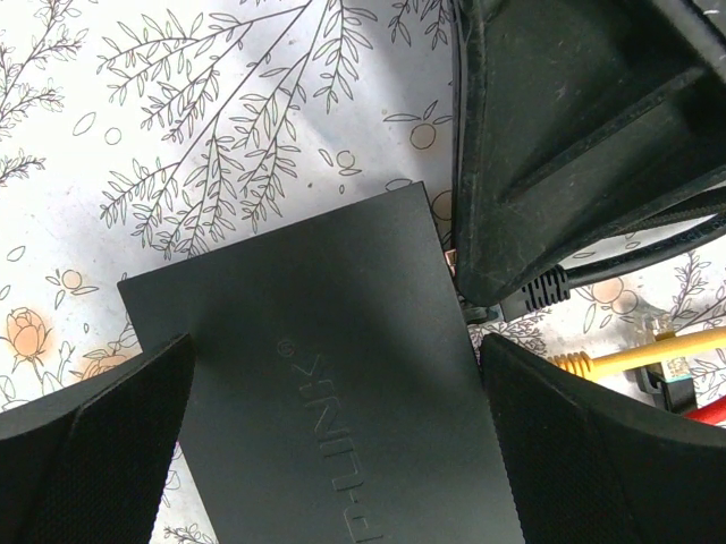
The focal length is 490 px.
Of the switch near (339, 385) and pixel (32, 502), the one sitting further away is the switch near (339, 385).
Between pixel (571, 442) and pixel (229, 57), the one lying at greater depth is pixel (229, 57).
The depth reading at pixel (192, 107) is sixteen centimetres.
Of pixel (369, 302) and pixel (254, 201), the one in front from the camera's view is pixel (369, 302).
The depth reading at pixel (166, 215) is seventeen centimetres.
